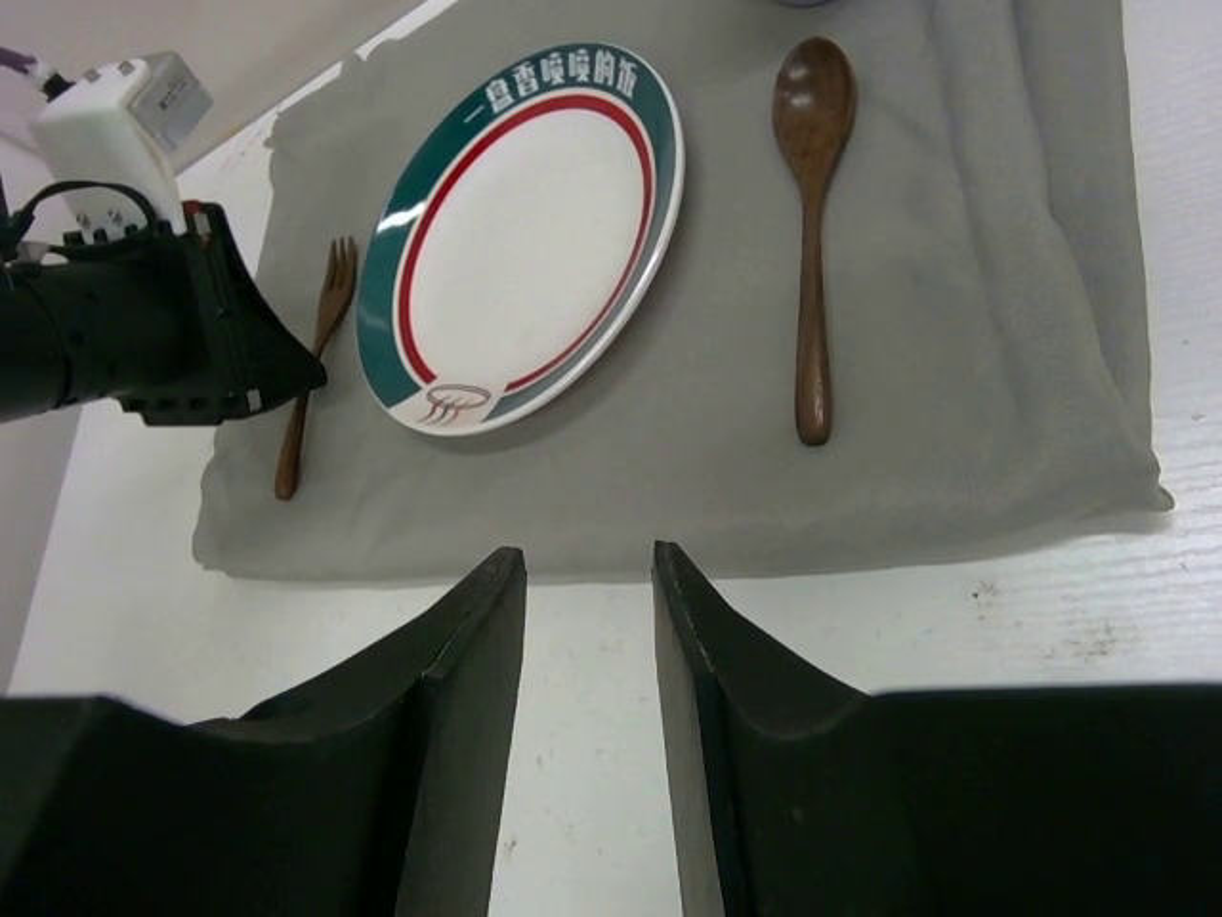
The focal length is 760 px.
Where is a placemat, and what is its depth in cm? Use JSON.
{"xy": [955, 287], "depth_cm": 23.1}
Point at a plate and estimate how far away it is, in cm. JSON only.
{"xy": [526, 230], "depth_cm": 36.7}
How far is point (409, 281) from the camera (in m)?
0.40
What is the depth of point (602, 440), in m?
0.31
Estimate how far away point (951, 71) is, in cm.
25.4
